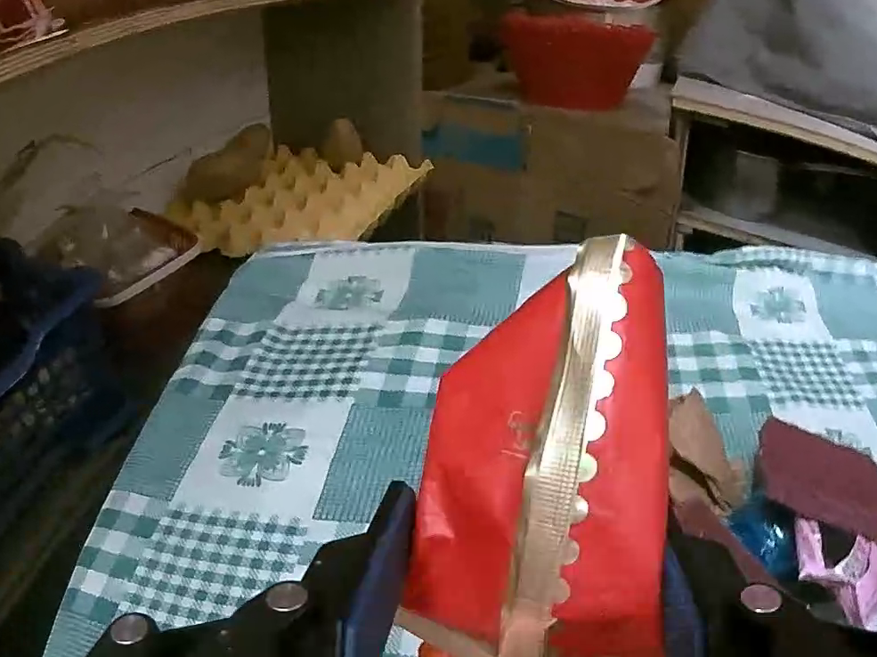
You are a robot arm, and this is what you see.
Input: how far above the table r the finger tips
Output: approximately 3.9 in
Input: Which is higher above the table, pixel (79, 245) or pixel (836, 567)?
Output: pixel (836, 567)
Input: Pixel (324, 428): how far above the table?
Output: approximately 0.0 in
